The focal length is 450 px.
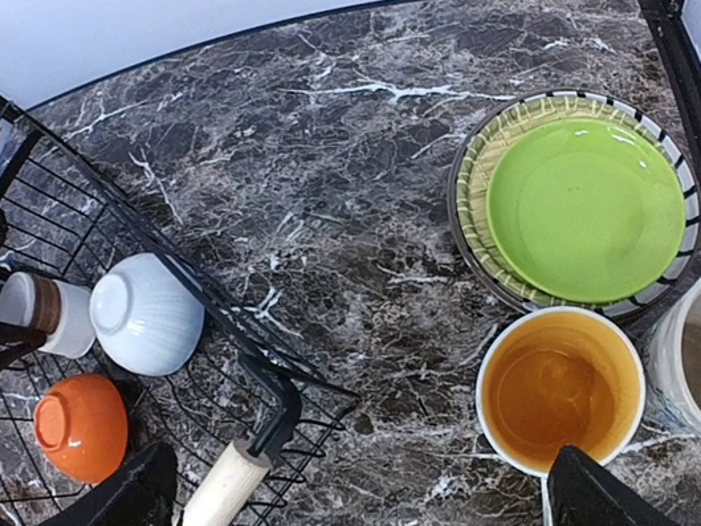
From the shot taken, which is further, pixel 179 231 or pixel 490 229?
pixel 179 231

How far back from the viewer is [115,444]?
368 mm

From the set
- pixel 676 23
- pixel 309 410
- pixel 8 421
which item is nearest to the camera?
pixel 309 410

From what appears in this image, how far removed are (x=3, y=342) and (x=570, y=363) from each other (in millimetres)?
438

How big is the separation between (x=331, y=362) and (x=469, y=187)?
0.179m

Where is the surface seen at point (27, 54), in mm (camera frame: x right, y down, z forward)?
(-584, -365, 612)

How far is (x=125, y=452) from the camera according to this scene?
37.6cm

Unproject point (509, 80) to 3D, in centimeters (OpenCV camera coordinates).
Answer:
(15.5, -17.7, 39.9)

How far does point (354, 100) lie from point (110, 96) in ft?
1.414

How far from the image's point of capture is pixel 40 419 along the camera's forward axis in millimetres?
357

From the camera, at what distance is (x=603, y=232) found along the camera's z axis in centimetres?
28.7

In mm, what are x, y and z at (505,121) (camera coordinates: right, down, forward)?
(126, -115, 342)

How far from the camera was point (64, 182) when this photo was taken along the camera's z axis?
585 mm

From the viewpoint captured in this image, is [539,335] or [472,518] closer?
[539,335]

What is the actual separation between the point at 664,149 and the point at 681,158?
2.4 centimetres

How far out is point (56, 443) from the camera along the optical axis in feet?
1.122

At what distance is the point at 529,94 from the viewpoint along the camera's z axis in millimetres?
354

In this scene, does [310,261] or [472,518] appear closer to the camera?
[472,518]

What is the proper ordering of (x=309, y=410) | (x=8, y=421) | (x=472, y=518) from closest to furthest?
(x=472, y=518) < (x=309, y=410) < (x=8, y=421)

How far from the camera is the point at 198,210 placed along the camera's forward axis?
1.543ft

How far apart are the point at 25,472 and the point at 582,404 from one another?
0.633 metres

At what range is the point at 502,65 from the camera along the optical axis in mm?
406

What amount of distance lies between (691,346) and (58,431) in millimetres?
532
